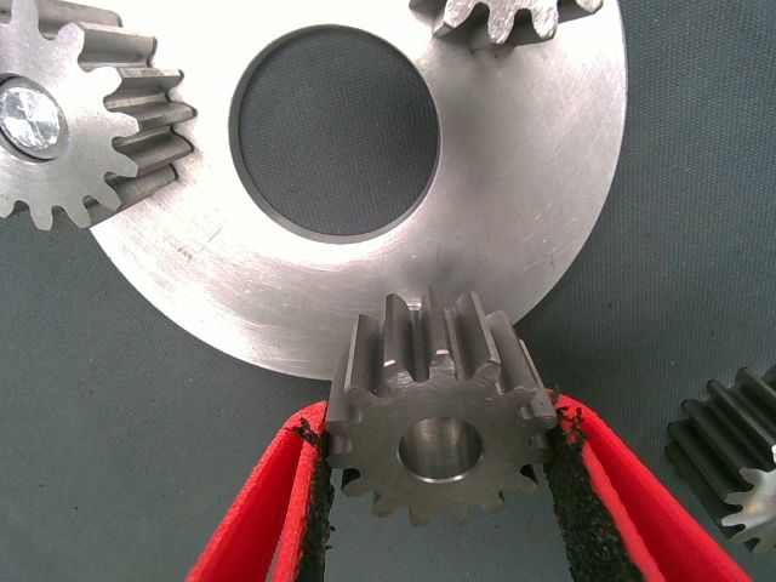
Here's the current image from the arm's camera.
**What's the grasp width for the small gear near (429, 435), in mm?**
38 millimetres.

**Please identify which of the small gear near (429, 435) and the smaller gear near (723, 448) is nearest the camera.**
The small gear.

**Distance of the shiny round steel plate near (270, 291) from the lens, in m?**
0.128 metres.

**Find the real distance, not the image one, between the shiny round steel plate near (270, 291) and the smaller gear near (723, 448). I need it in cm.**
14.1 centimetres.

